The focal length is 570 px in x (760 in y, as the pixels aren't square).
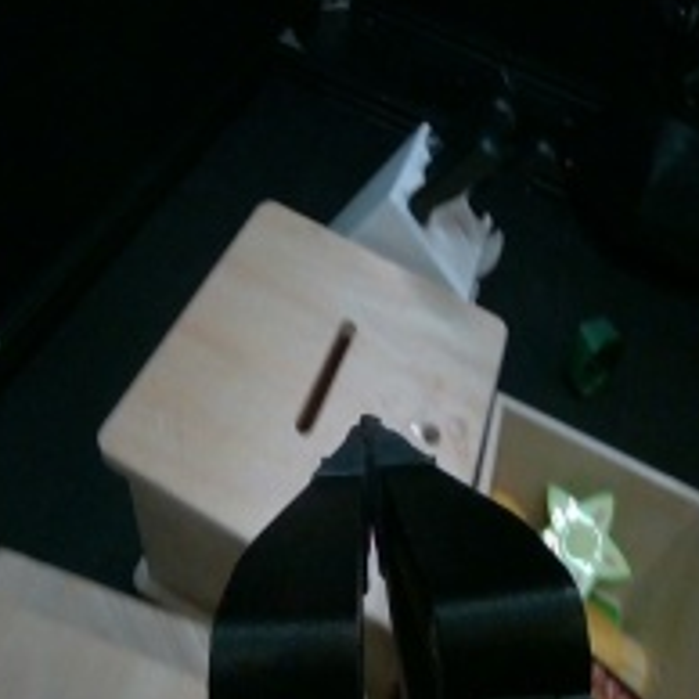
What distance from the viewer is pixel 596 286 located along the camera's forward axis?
20.72 inches

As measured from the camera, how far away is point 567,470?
313mm

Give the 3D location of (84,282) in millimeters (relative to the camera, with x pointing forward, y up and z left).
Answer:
(452, 40, 211)

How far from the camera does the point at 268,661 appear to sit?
0.070 metres

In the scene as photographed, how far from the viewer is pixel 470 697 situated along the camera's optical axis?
0.070m

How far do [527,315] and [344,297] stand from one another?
24.9 cm

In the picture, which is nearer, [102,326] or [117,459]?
[117,459]

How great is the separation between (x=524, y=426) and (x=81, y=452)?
288mm

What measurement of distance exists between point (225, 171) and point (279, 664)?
0.523 meters

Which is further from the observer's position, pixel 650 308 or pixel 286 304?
pixel 650 308

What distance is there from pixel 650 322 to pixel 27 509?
1.682 ft

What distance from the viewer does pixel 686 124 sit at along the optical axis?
47.1cm

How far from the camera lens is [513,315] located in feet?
1.612

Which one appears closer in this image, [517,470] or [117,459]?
[117,459]

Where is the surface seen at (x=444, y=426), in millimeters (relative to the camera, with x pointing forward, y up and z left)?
(266, -27, -45)

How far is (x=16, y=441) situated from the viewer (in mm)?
380

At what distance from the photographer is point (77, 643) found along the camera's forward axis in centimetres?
18.2
